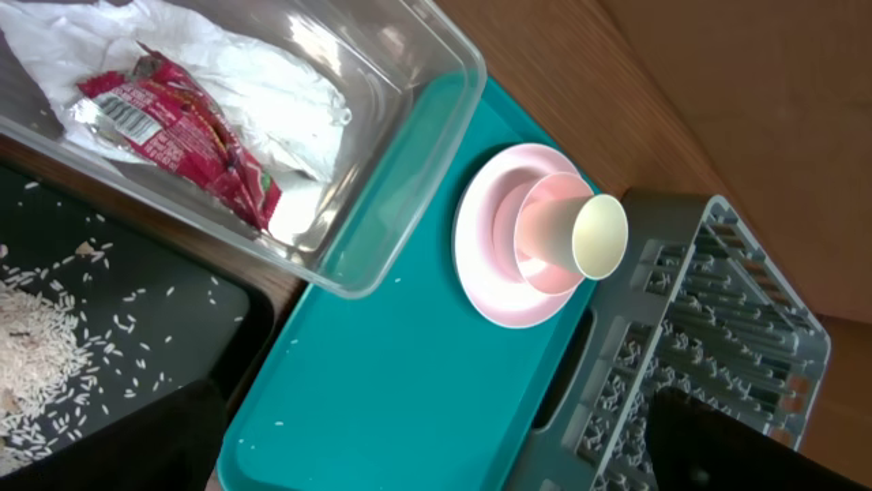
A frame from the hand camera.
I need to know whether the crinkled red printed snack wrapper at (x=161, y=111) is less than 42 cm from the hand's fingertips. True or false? true
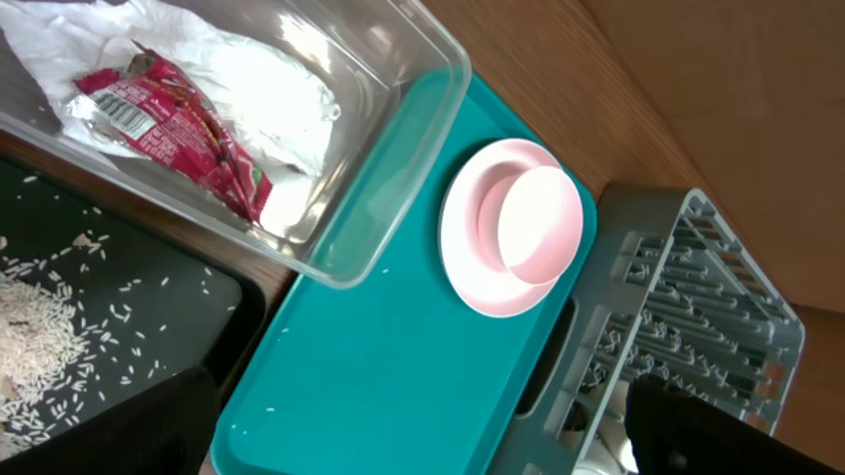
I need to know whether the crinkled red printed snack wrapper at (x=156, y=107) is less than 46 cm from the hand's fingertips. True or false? true
